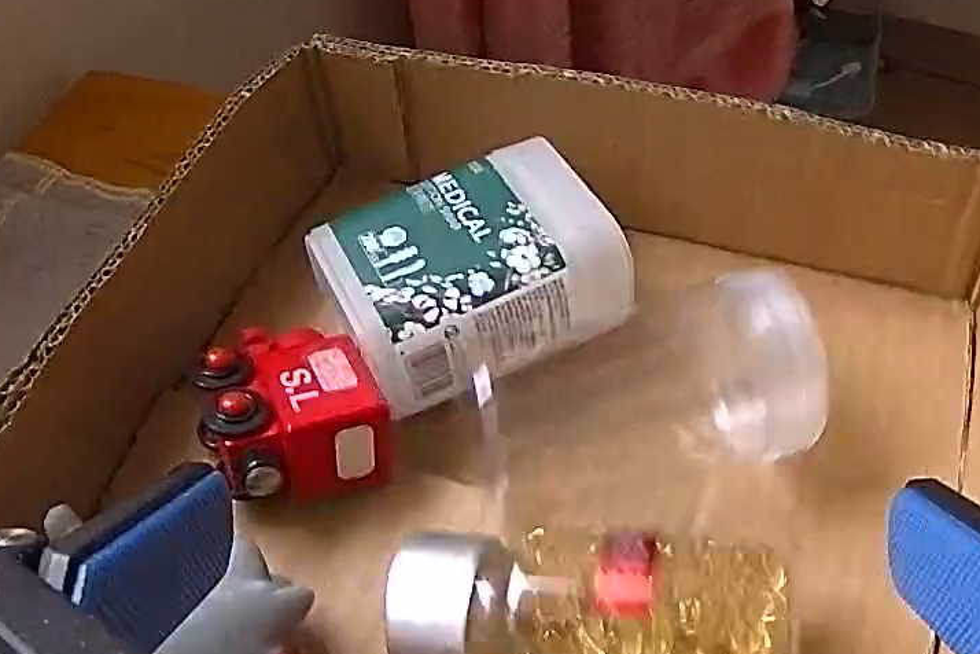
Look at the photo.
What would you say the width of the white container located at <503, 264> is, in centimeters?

8.3 centimeters

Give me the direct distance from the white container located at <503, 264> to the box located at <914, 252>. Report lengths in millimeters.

137 millimeters

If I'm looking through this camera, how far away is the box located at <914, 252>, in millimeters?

323 millimeters

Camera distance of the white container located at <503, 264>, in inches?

11.4 inches

